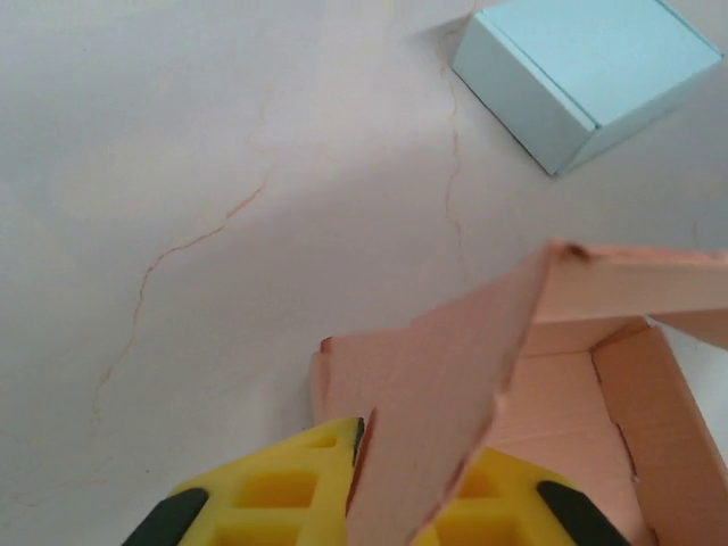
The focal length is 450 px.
Q1. Do you think the point at 279,256 or the light-blue box at pixel 585,69 is closer to the camera?
A1. point at 279,256

Q2. the depth at the point at 168,298, in centimetres? No need to be exact. Leave out the unit.
A2. 20

Q3. If I'm looking through this camera, how far away is the point at 448,17, in centimetres? No need to be exact. Leave out the unit.
A3. 32

Q4. Straight-line distance, the point at 611,47 to the light-blue box at pixel 585,69, in centimetres? No need to be exact. Leave out the unit.
A4. 4

Q5. Report the depth value at the point at 539,81. I need it in centimetres. No need to be exact. Leave out the unit.
A5. 25

Q6. dist the point at 279,256 to the point at 225,242, in centimetres? No need to be exact. Leave out the unit.
A6. 3

